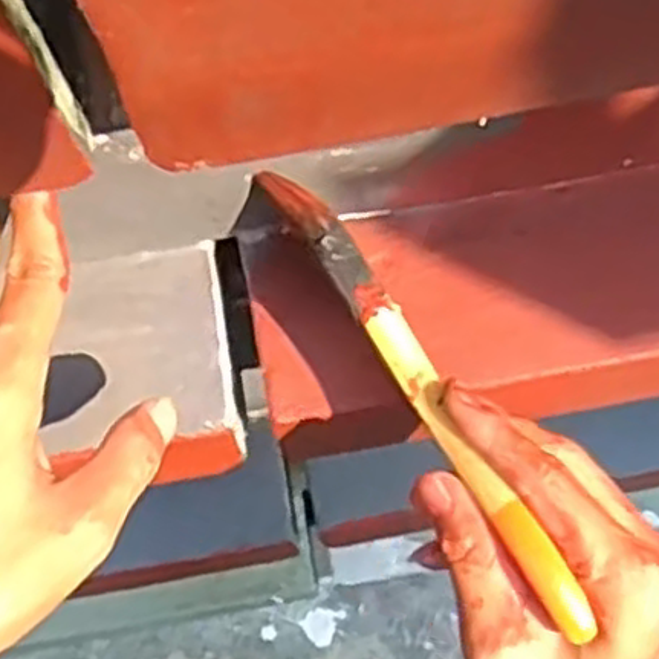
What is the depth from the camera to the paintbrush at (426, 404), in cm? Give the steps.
Edge pixels: (275, 173), (594, 638)
Physical span across the view ≈ 19.8 cm
Span in the image = √((594 − 275)² + (638 − 173)²) = 564 px
Focal length ≈ 1010 px
Depth = focal length × physical span ÷ span in the image = 1010 × 19.8 ÷ 564 = 35.5 cm
